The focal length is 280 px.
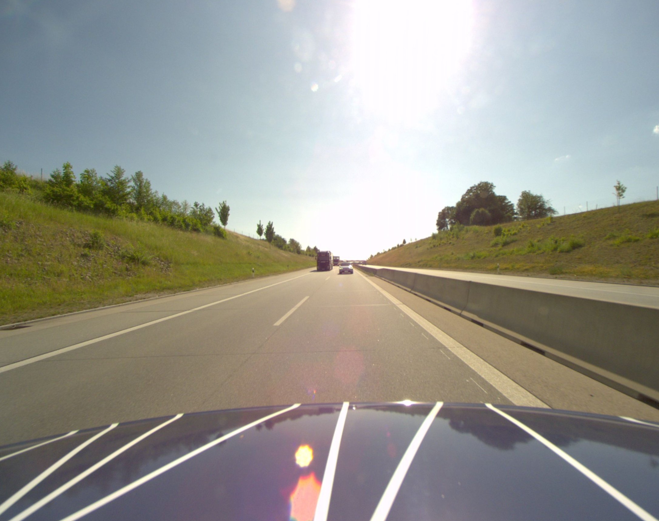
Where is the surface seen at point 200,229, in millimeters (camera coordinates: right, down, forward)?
(-18576, -4384, 41684)

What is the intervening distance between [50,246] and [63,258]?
1917mm

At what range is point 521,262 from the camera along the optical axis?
100 ft

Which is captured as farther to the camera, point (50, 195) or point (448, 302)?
point (50, 195)

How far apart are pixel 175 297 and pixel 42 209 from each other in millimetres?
13123

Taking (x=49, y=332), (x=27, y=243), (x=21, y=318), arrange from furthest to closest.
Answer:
1. (x=27, y=243)
2. (x=21, y=318)
3. (x=49, y=332)

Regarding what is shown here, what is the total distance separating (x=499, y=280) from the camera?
2092 centimetres

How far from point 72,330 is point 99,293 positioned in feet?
21.6

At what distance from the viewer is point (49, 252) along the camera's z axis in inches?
617

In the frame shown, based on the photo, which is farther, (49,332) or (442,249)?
(442,249)

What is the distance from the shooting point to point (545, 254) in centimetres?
2911

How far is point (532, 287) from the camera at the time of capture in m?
15.2

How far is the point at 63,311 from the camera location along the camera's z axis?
10705mm

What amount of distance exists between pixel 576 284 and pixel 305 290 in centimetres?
1632

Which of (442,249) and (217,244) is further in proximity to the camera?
(442,249)

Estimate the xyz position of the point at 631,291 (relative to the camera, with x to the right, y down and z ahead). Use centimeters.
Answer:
(1455, 147, 1238)

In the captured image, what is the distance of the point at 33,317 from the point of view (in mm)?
9679

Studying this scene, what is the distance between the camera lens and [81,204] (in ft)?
80.8

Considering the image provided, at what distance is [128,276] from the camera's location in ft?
56.4

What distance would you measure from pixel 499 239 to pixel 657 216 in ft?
77.0

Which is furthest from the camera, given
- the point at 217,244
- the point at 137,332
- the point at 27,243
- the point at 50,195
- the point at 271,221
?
the point at 271,221

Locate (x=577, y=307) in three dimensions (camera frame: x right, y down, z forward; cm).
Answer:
(877, 165, 921)

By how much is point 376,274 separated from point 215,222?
3235 cm
